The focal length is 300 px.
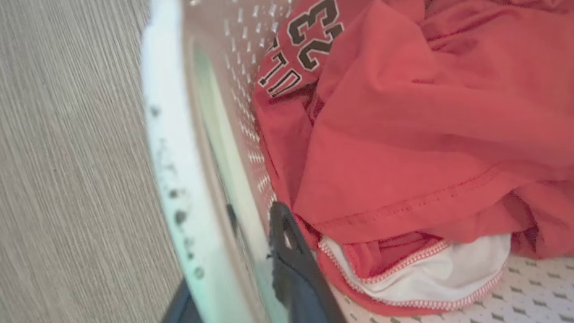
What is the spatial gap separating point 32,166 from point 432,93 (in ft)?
0.855

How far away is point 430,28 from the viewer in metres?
0.180

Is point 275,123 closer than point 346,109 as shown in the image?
No

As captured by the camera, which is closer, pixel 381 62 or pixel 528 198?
pixel 381 62

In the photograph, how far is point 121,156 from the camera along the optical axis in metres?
0.212

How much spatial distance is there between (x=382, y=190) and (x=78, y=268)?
0.730 ft

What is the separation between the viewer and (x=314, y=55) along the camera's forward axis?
17.0 cm

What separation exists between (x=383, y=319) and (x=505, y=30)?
179mm

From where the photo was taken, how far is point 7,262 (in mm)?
205

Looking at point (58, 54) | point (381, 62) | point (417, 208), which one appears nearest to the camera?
point (381, 62)

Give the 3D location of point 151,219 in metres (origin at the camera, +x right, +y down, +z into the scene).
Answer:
(-0.101, 0.043, 0.216)

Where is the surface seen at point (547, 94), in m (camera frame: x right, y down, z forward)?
(0.144, -0.037, 0.174)

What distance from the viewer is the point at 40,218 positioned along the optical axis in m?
0.206

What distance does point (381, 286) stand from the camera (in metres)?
0.168

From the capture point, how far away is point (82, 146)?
20.8cm

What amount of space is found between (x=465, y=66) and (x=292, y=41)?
9.4 centimetres

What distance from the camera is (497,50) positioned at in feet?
0.573

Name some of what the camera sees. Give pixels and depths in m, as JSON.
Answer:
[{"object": "red clothes", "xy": [456, 146], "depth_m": 0.147}]
